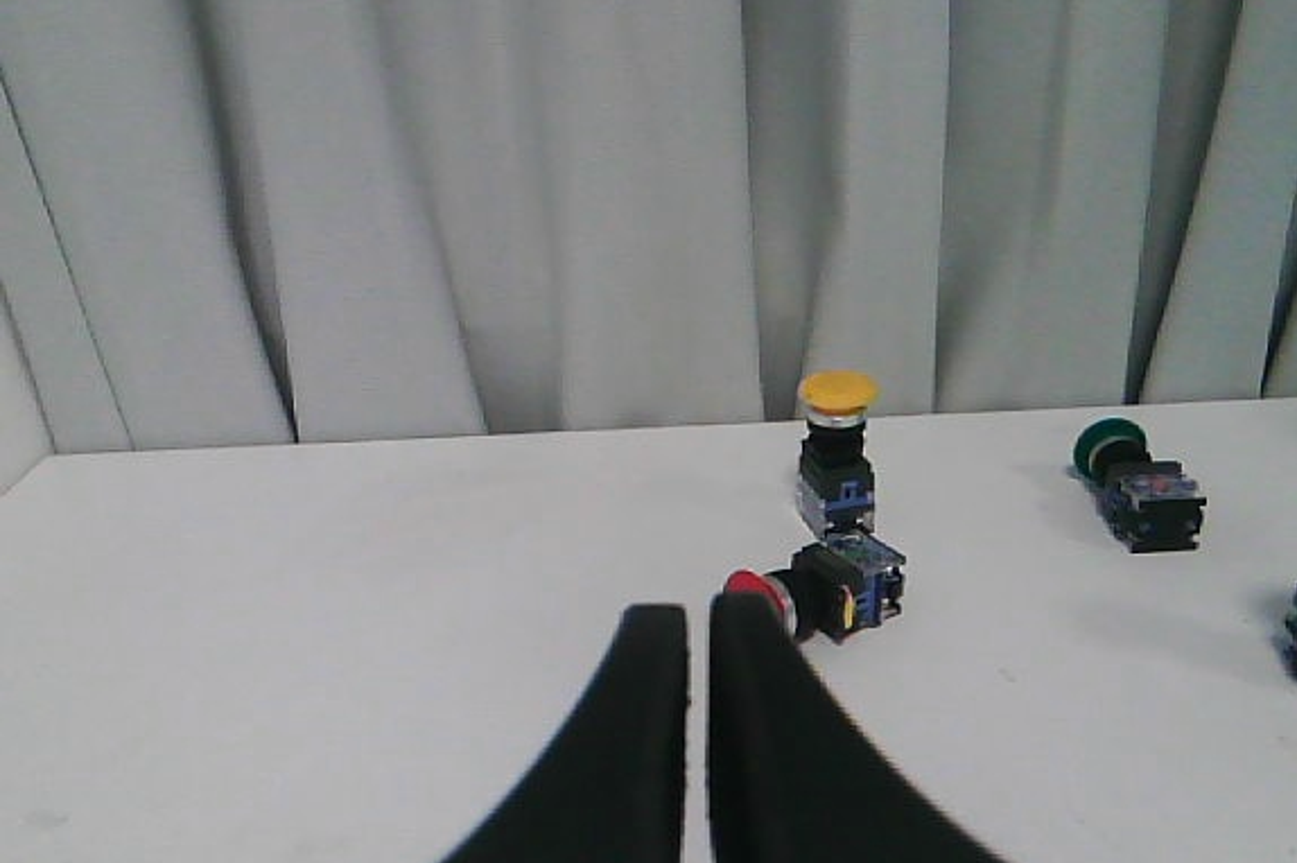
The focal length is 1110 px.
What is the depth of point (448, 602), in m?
0.523
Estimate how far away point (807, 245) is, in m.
0.643
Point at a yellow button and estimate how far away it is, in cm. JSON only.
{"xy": [837, 391], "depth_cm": 52.8}
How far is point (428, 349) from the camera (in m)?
0.650
